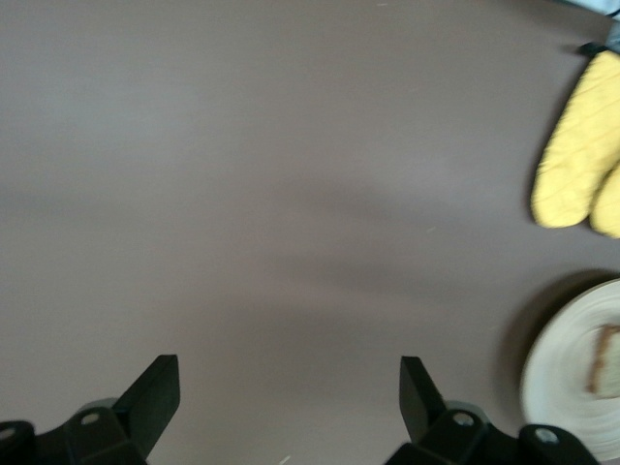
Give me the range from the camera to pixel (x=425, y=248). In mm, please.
511

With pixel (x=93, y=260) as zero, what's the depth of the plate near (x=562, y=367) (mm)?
146

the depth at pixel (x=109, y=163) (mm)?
427

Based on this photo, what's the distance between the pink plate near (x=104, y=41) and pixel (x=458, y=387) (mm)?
No pink plate in this image.

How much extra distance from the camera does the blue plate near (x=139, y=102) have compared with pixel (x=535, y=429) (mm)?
Can't see any blue plate.

